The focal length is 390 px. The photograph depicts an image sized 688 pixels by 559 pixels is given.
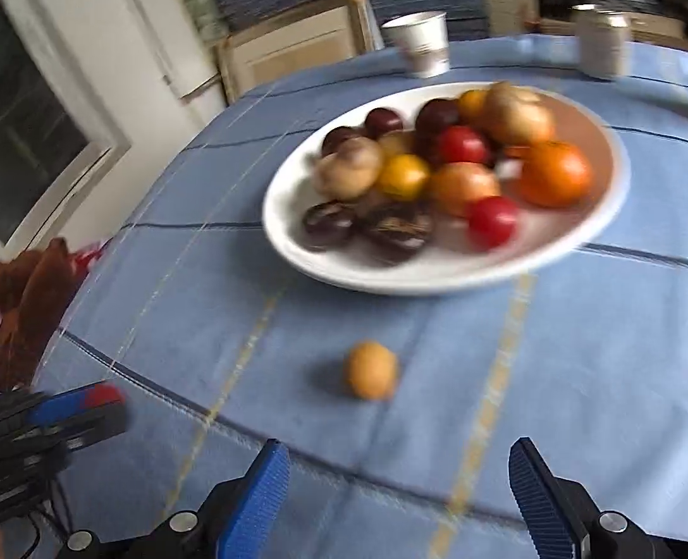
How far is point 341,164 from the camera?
242 mm

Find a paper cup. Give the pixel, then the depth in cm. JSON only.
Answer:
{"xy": [421, 43], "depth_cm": 42.2}

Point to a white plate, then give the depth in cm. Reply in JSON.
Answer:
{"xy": [614, 192], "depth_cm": 17.6}

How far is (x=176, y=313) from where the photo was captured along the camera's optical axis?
1.020 feet

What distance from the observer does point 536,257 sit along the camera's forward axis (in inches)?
6.56

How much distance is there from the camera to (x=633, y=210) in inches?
8.15

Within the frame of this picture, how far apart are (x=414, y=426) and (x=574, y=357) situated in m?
0.087

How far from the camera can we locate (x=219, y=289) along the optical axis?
304 millimetres

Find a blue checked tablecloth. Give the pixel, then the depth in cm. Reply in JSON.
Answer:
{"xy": [683, 356], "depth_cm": 13.7}

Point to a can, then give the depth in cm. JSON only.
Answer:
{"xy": [602, 50], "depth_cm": 30.8}

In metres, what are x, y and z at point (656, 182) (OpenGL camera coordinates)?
(0.224, 0.085, -0.216)

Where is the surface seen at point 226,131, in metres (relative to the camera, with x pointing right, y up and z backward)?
(-0.189, 0.238, -0.569)

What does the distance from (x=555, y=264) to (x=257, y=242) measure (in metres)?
0.232

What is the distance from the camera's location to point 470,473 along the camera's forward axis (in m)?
0.149

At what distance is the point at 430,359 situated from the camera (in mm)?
194

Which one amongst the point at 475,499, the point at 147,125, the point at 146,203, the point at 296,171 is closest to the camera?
the point at 475,499

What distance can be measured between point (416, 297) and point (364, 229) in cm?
5.2

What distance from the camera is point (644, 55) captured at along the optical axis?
1.131 ft

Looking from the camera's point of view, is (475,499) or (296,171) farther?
(296,171)

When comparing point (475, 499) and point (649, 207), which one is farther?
point (649, 207)

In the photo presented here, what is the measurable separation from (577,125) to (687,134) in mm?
140
